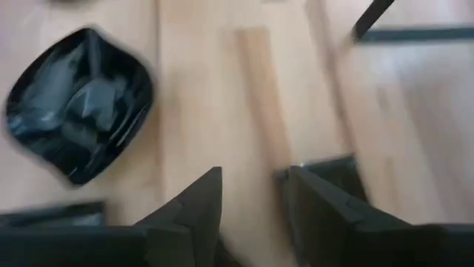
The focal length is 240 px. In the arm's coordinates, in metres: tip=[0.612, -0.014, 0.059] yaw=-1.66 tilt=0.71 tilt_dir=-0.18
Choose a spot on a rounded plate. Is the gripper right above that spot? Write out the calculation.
Rounded plate: at (74, 104)
Spot straight below the gripper: (243, 191)
Gap right in the picture ≈ -0.108 m
Gap up in the picture ≈ 0.047 m
Picture right, in the arm's axes = (cos(yaw), sin(yaw)) = (cos(-1.66), sin(-1.66)) = (-0.089, -0.996)
Picture up, in the arm's axes = (-sin(yaw), cos(yaw)) = (0.996, -0.089)
Move = gap right × picture right + gap up × picture up = -0.108 × (-0.089, -0.996) + 0.047 × (0.996, -0.089) = (0.056, 0.103) m
New position = tip + move = (0.612, -0.014) + (0.056, 0.103) = (0.668, 0.089) m
Length of the move = √(0.056² + 0.103²) = 0.117 m
Lined up (within 0.02 m)? 0.117 ≥ 0.02, so no
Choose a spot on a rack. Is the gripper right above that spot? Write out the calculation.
Rack: at (338, 176)
Spot straight below the gripper: (243, 191)
Gap right in the picture ≈ 0.065 m
Gap up in the picture ≈ 0.010 m
Picture right, in the arm's axes = (cos(yaw), sin(yaw)) = (cos(-1.66), sin(-1.66)) = (-0.089, -0.996)
Picture up, in the arm's axes = (-sin(yaw), cos(yaw)) = (0.996, -0.089)
Move = gap right × picture right + gap up × picture up = 0.065 × (-0.089, -0.996) + 0.010 × (0.996, -0.089) = (0.004, -0.066) m
New position = tip + move = (0.612, -0.014) + (0.004, -0.066) = (0.616, -0.080) m
Length of the move = √(0.004² + (-0.066)²) = 0.066 m
Lined up (within 0.02 m)? 0.066 ≥ 0.02, so no
